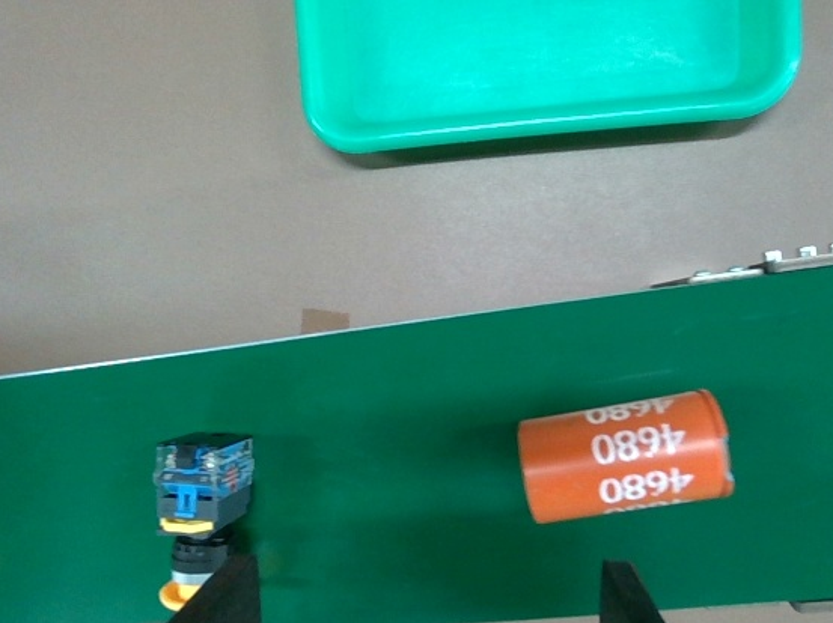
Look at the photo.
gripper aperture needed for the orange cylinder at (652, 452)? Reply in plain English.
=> From the image, the width of the orange cylinder at (652, 452) is estimated at 1.6 inches.
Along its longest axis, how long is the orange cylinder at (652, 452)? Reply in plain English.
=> The estimate for the length of the orange cylinder at (652, 452) is 3.1 inches.
